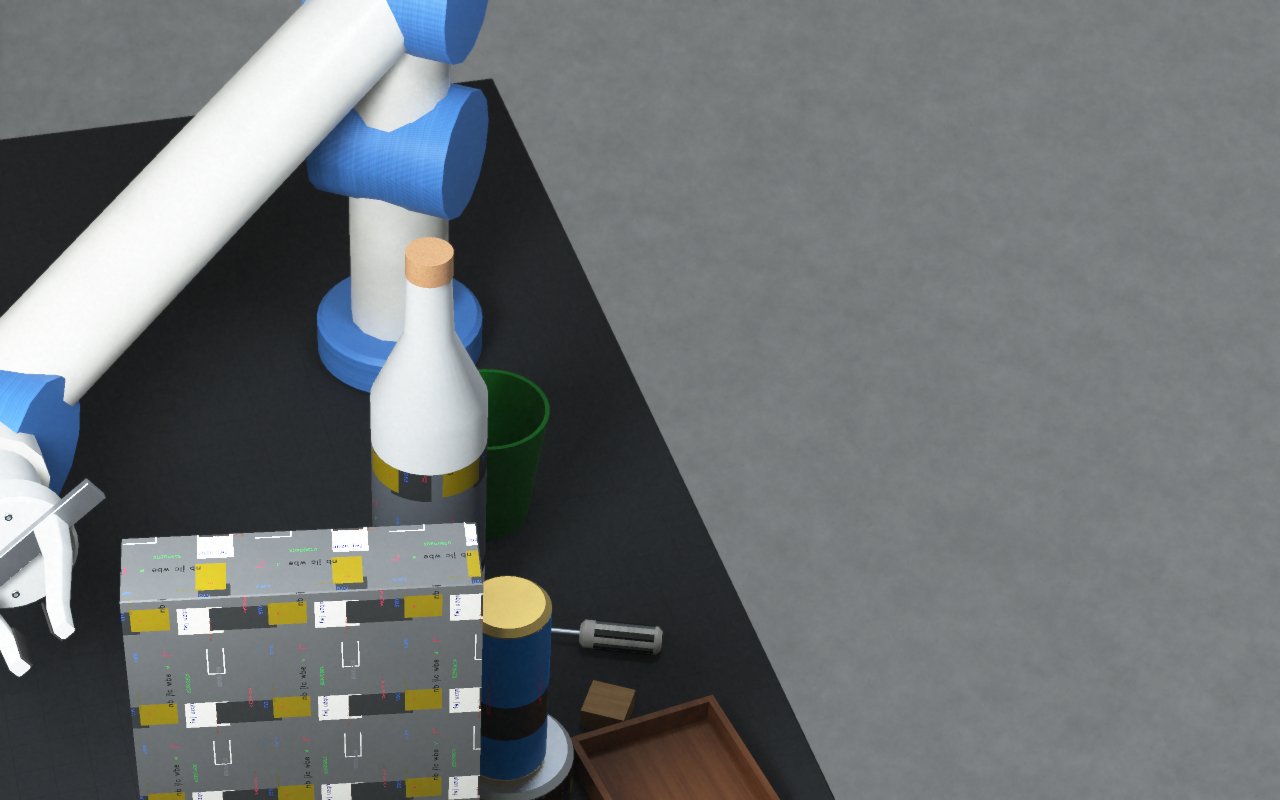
Prompt: please estimate depth for the block at 606,705
A rough figure will do.
Response: Roughly 173 centimetres

Prompt: Compute the depth of the surface at 163,760 in camera coordinates. A rough figure will do.
Response: Roughly 148 centimetres

Prompt: Which one is more distant from the lens: the screwdriver at 617,636 or the surface at 930,306?
Response: The surface at 930,306

Prompt: Work out how far the surface at 921,344 is from the camera's viewpoint. A rough figure will do.
Response: Roughly 334 centimetres

Prompt: Is it more than 400 centimetres from the camera to the can at 514,677? (Y/N)
Response: N

Prompt: I'd like to know the distance between the can at 514,677 and the screwdriver at 617,636. A rough figure will do.
Response: Roughly 20 centimetres

Prompt: Report the depth value at the bottle at 429,409. A rough figure will do.
Response: Roughly 166 centimetres

